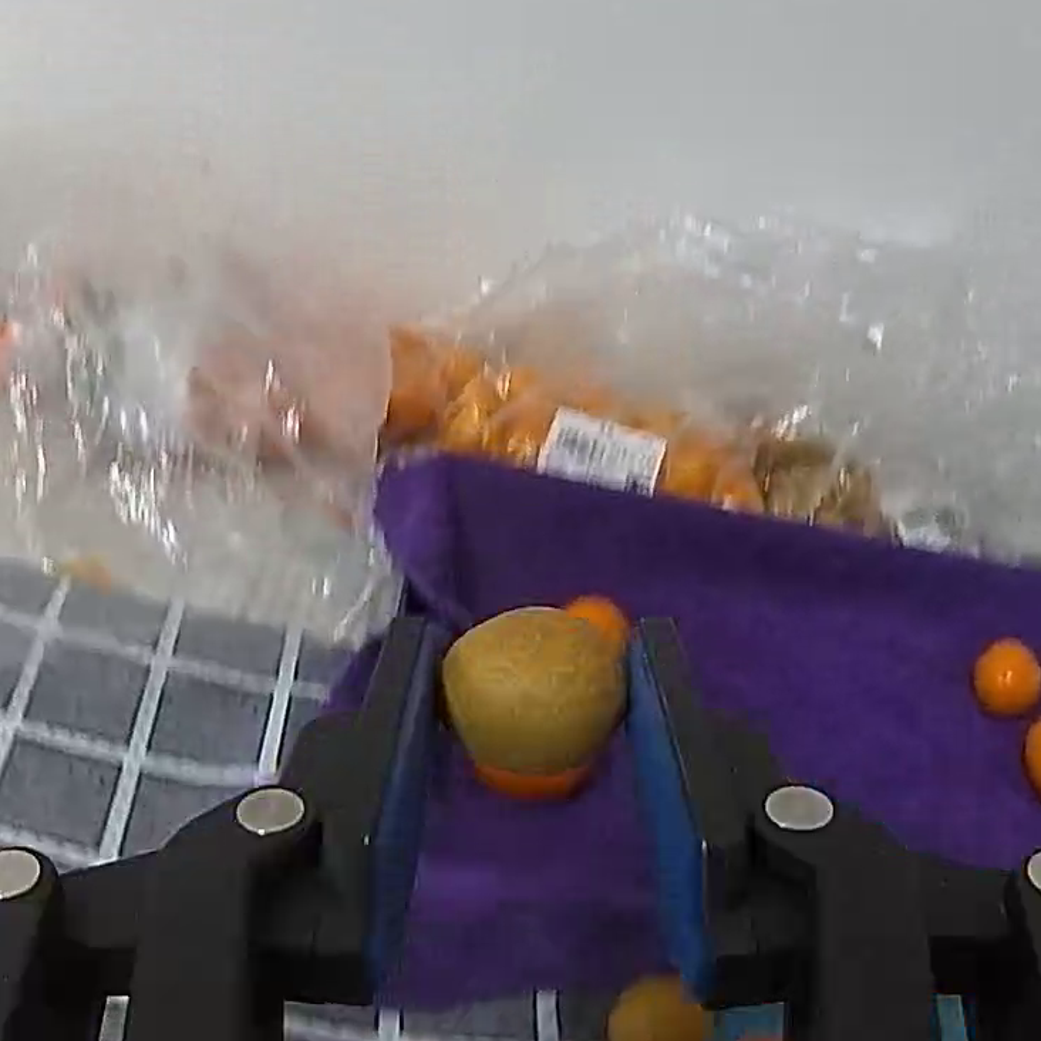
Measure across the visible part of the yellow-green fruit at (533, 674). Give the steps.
True size ≈ 2.2 cm
Edges: (533, 607), (533, 774)
Apparent size = 774 - 607 = 167 px
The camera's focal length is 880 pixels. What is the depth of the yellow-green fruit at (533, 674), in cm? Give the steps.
Distance = focal length * true size / apparent size = 880 * 2.2 / 167 = 11.6 cm
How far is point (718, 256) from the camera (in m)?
0.423
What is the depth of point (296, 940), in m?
0.065
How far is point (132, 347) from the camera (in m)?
0.332
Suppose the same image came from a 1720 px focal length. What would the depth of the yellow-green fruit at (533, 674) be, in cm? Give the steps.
Distance = focal length * true size / apparent size = 1720 * 2.2 / 167 = 22.7 cm
